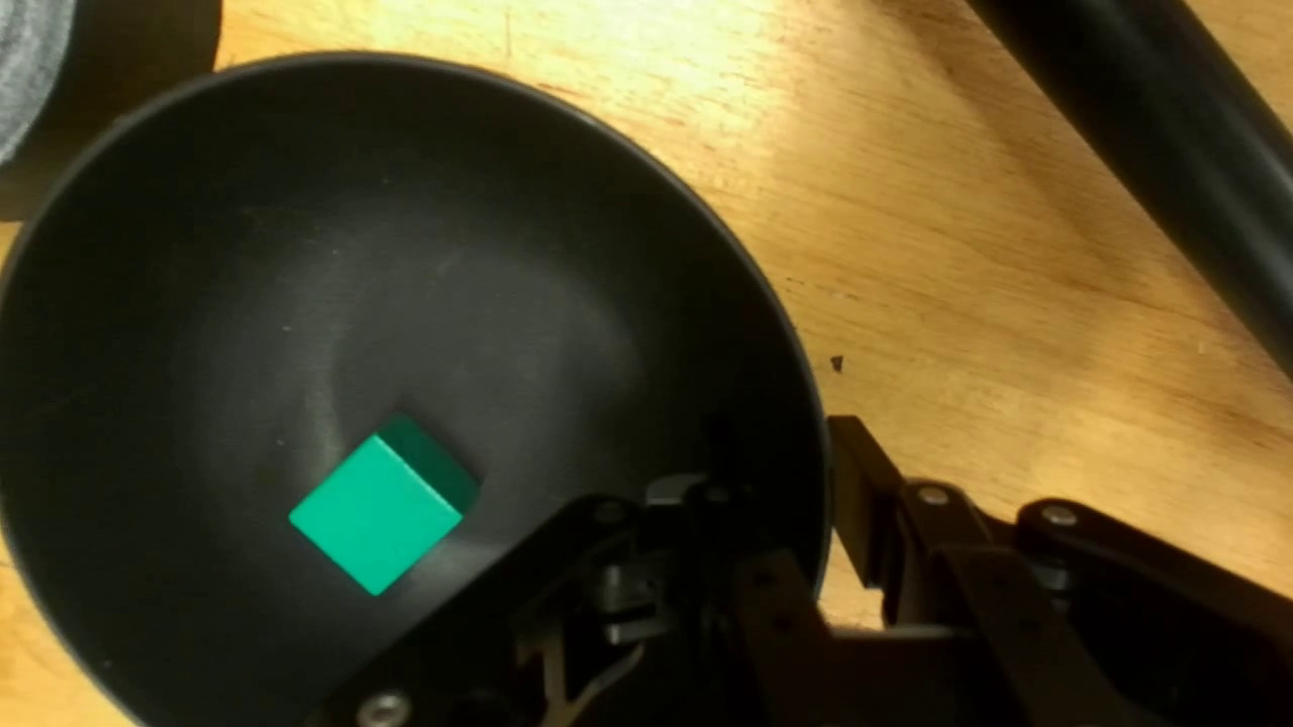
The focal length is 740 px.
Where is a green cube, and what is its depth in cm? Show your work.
Position in the image: (378, 514)
Endpoints: (330, 559), (444, 450)
Size in pixels = √((444 - 330)² + (559 - 450)²) = 158 px
Actual size ≈ 3.8 cm
Depth = focal length · actual size / size in pixels = 740 · 3.8 / 158 = 17.8 cm
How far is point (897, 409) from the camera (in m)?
0.204
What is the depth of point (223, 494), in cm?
18.3
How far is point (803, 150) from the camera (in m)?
0.190
